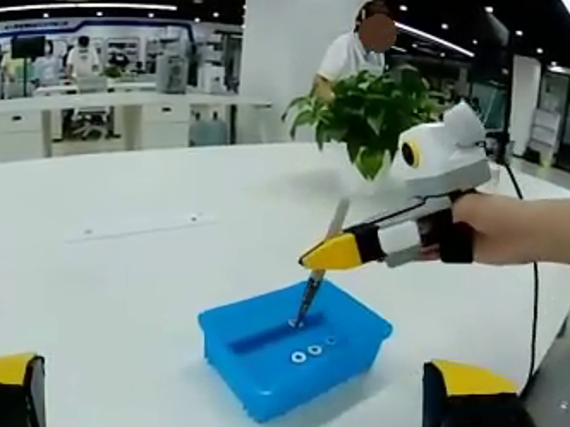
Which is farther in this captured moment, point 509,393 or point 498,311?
point 498,311

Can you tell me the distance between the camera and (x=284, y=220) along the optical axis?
0.712m

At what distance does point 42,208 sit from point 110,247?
0.234 metres

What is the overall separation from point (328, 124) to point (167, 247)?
483 millimetres

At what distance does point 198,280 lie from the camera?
0.483 meters

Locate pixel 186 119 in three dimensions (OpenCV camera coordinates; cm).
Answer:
(-74.0, -71.4, 260.4)

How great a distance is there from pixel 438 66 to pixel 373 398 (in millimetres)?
5487

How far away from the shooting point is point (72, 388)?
27.1 cm

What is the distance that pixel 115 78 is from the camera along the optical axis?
4411mm

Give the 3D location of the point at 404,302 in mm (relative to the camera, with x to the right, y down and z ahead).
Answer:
(171, 127, 486)

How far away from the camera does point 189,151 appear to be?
112.0 centimetres

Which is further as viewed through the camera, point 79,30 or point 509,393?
point 79,30

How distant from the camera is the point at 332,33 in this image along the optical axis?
9.491 ft

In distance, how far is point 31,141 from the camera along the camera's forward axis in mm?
1979

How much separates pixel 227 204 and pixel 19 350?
51.6 centimetres

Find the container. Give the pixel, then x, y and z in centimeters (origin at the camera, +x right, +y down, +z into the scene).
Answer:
(296,343), at (1.5, 14.5, 38.4)

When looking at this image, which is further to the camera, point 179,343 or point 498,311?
point 498,311

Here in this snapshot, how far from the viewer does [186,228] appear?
62.4cm
